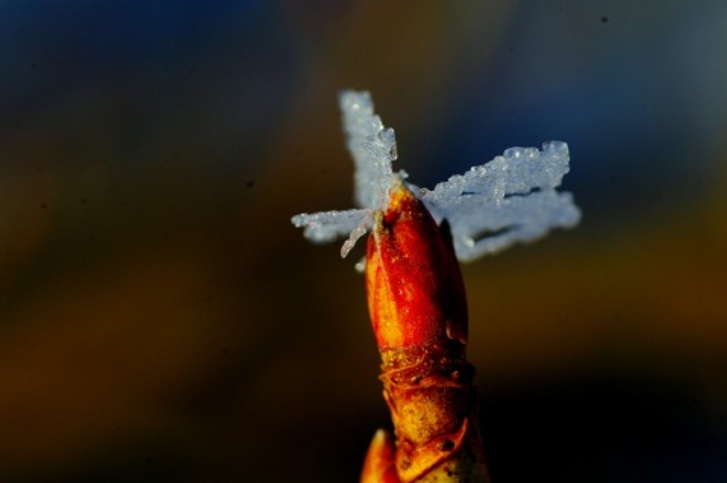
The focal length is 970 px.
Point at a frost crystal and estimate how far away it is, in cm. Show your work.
Location: (456, 200)
Endpoints: (296, 215), (577, 209)
Span in the image = sqrt((577 - 296)^2 + (215 - 209)^2) = 281 px
Actual span ≈ 1.4 cm
Distance = focal length * actual span / span in the image = 970 * 1.4 / 281 = 4.8 cm
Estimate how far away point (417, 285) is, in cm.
4.2
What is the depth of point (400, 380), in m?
0.043
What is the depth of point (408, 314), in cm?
4.3
